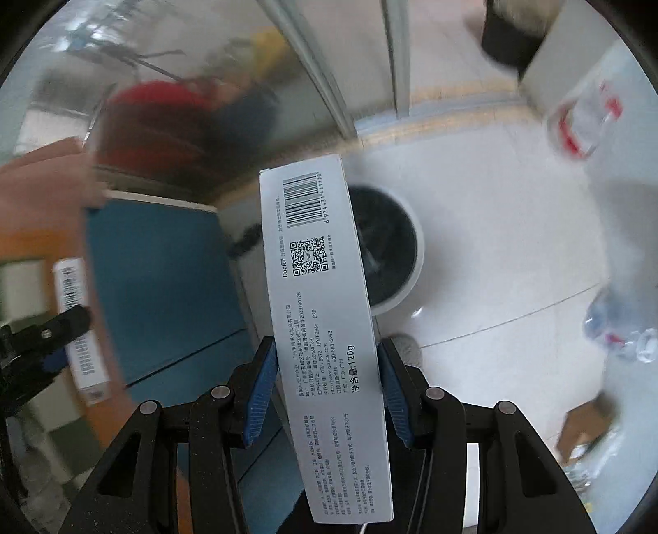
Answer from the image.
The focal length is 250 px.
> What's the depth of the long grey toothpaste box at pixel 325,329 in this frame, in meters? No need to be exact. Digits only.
0.11
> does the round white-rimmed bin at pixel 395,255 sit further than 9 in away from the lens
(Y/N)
Y
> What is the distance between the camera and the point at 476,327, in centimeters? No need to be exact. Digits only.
63
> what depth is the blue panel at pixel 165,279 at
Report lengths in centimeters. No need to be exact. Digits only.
46
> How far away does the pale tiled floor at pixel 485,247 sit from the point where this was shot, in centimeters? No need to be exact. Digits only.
60
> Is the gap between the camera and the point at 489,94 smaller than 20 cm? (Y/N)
N
